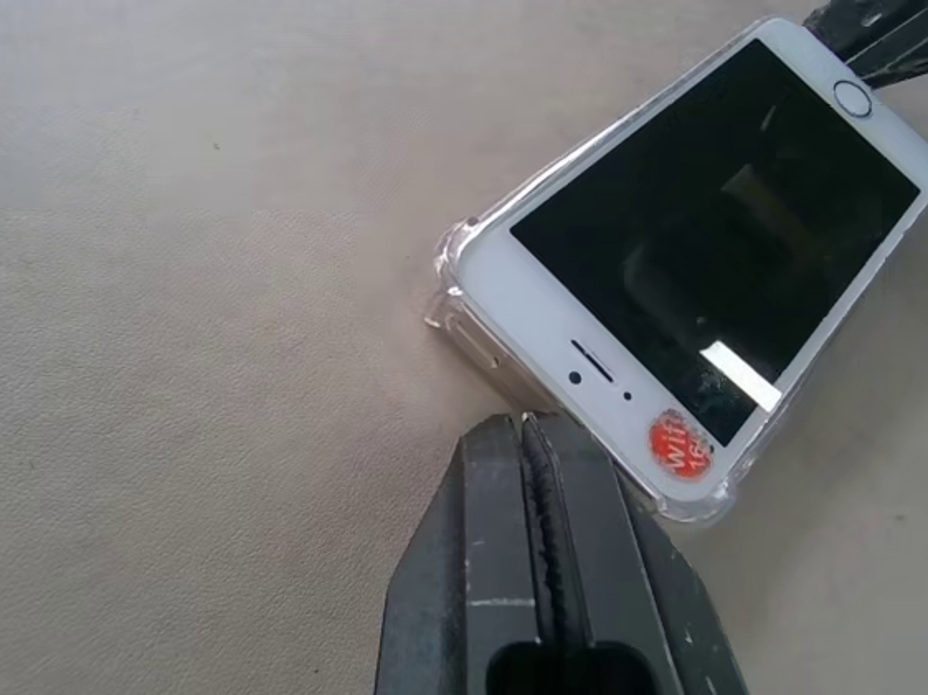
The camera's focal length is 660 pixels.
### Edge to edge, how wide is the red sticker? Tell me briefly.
My estimate is 0.5 inches.

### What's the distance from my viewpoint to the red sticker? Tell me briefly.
The camera is 4.2 inches from the red sticker.

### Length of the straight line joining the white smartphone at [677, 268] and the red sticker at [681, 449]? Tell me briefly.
Close to 1.4 inches.

